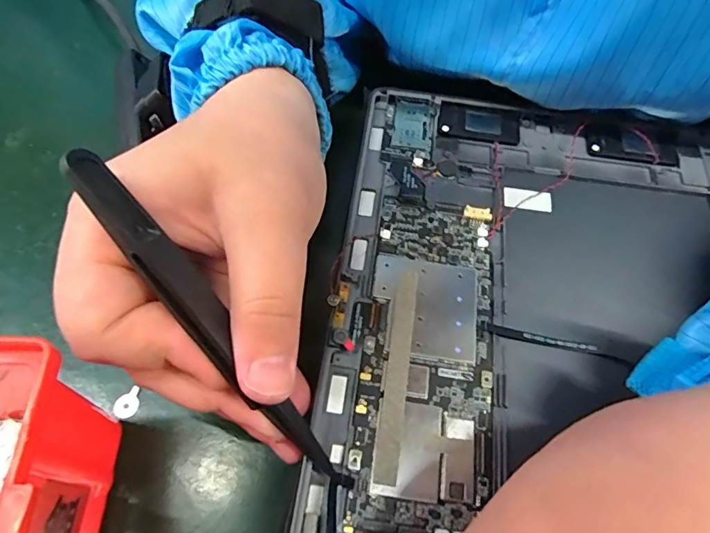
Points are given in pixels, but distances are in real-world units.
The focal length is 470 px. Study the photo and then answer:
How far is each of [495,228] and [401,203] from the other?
0.131 ft

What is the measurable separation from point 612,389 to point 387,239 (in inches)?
3.81

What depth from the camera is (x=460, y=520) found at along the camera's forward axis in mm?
141

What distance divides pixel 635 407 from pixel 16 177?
0.263 m

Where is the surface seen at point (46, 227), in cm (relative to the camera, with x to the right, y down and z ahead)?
(-13.6, -1.7, 20.9)

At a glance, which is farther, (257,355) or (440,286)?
(440,286)

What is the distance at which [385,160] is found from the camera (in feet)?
0.688

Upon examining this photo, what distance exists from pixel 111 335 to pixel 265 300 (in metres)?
0.040

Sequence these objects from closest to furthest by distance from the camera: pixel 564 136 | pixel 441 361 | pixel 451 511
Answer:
pixel 451 511
pixel 441 361
pixel 564 136

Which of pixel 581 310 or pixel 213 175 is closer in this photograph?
pixel 213 175

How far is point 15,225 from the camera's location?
0.689 feet

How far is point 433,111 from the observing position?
0.223 metres

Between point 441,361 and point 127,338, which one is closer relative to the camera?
point 127,338

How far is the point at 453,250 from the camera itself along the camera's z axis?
18.8 cm

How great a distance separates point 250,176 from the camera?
0.131 metres

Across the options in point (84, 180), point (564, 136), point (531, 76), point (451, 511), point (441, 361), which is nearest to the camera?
point (84, 180)

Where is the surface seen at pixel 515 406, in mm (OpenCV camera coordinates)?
(55, 48, 161)

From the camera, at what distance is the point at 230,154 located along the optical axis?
0.435 feet

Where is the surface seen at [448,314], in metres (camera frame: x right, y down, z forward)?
(0.034, 0.018, 0.174)

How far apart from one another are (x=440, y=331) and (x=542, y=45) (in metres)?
0.127

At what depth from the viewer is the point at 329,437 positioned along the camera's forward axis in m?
0.155

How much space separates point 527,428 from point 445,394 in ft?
0.095

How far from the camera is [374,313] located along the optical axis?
0.570 feet
